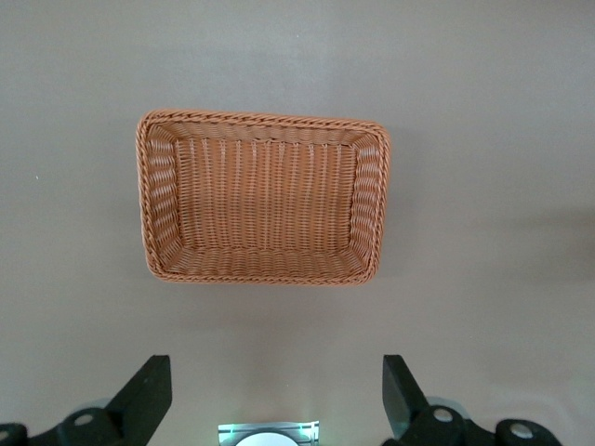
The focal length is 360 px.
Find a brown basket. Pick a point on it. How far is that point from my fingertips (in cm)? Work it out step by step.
Where the fingertips would meet: pixel (277, 363), depth ≈ 16.4 cm
Brown basket: pixel (257, 199), depth ≈ 56.2 cm
Forward = object depth - fingertip depth = 56.2 - 16.4 = 39.8 cm
Right of the fingertips ≈ -5.7 cm
Down from the fingertips ≈ -10.6 cm
Distance = √(forward² + right² + down²) = √(39.8² + (-5.7)² + (-10.6)²) = 41.6 cm
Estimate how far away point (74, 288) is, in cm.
58.3
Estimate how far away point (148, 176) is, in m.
0.488
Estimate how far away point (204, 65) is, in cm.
51.0
